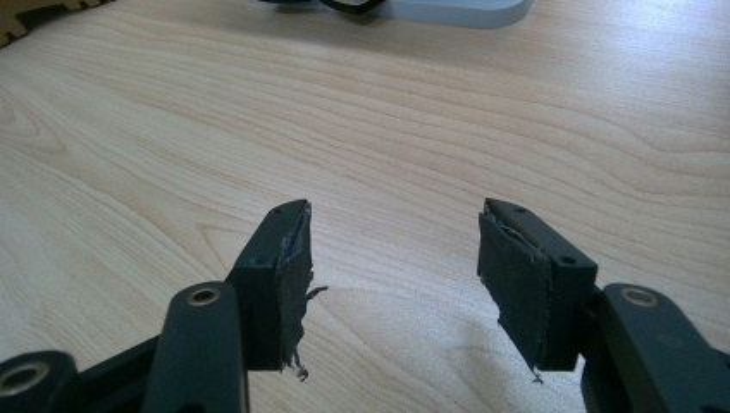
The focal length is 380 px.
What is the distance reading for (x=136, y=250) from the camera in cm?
18.6

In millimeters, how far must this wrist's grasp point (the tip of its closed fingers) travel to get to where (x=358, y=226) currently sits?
58

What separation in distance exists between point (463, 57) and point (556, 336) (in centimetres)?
18.8

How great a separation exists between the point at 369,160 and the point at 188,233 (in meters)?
0.10

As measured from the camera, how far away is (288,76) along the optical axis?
0.24 m

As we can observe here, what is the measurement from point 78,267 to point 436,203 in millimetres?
181

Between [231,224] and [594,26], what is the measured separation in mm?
229

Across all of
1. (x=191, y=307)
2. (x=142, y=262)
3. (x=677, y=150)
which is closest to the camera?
(x=191, y=307)

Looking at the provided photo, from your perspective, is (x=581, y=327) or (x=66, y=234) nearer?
(x=581, y=327)

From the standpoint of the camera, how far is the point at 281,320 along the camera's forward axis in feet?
0.24

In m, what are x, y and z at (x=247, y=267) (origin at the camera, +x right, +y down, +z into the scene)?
(-0.022, 0.012, 0.071)

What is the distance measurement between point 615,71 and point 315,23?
0.20m

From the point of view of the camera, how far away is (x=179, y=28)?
1.024 ft

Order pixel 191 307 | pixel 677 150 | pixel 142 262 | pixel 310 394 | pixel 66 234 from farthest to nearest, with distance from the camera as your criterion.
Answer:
pixel 66 234 > pixel 142 262 > pixel 677 150 > pixel 310 394 > pixel 191 307

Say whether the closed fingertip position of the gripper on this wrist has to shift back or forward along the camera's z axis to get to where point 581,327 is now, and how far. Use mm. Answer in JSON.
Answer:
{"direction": "back", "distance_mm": 43}

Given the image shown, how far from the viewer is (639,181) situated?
0.508 ft

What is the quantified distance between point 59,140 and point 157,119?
0.07 metres

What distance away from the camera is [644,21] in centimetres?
20.7

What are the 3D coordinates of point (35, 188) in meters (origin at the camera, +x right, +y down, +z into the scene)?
(-0.204, -0.011, 0.230)

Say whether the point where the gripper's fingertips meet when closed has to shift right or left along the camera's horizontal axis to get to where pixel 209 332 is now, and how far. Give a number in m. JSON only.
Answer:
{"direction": "left", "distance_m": 0.033}

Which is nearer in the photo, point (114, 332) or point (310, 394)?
point (310, 394)

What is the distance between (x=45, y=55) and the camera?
13.11 inches

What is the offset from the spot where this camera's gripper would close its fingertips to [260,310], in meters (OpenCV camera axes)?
(-0.029, 0.014, -0.040)

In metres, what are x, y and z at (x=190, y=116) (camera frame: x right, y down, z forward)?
(-0.112, -0.058, 0.240)

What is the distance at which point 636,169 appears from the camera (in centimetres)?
15.8

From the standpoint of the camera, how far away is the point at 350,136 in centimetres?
20.2

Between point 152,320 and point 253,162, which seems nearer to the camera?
point 152,320
